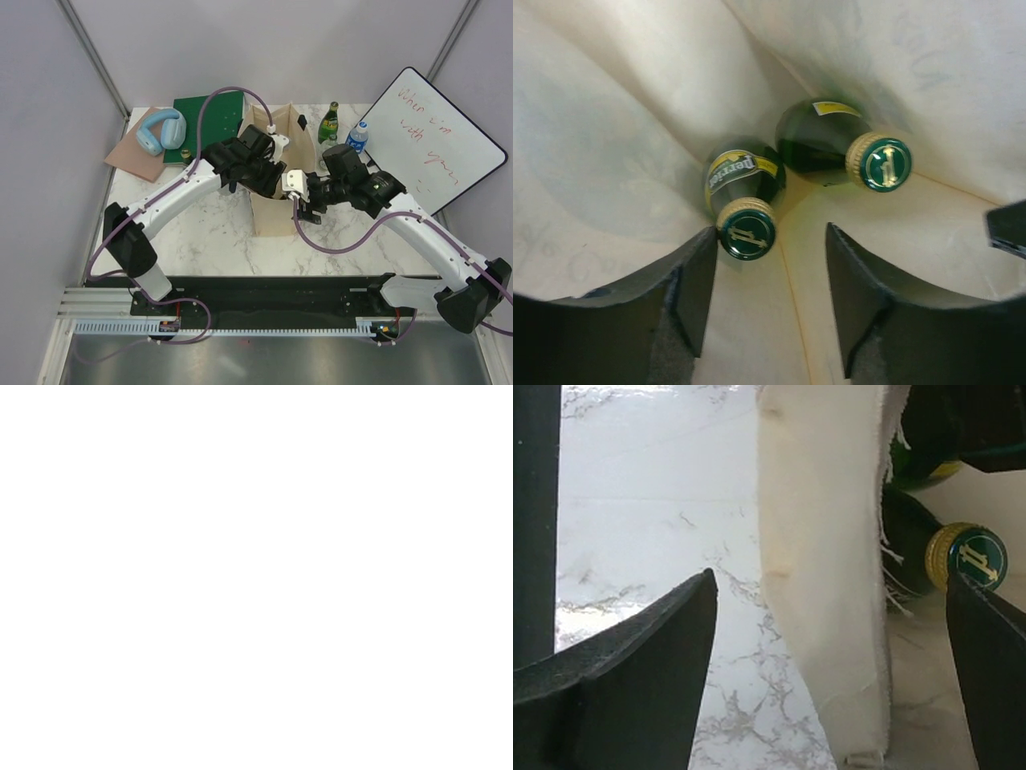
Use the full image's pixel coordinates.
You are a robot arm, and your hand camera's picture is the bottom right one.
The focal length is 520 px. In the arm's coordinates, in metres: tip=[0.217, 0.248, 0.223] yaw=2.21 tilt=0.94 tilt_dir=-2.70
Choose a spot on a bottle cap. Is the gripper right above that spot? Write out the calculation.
Bottle cap: pixel (976, 556)
Spot straight below the gripper: (753, 564)
Error right in the image ~ 0.059 m
Error up in the image ~ 0.009 m
Image right, in the arm's axes = (cos(yaw), sin(yaw)) = (cos(2.21), sin(2.21)) = (-0.597, 0.803)
Image up, in the arm's axes = (-sin(yaw), cos(yaw)) = (-0.803, -0.597)
Move = error right * image right + error up * image up = 0.059 * (-0.597, 0.803) + 0.009 * (-0.803, -0.597) = (-0.042, 0.042) m
Target = tip + move = (0.217, 0.248) + (-0.042, 0.042) = (0.175, 0.290) m
Distance to move = sqrt((-0.042)**2 + 0.042**2) = 0.059 m
Lined up (within 0.02 m)? 0.059 >= 0.02, so no
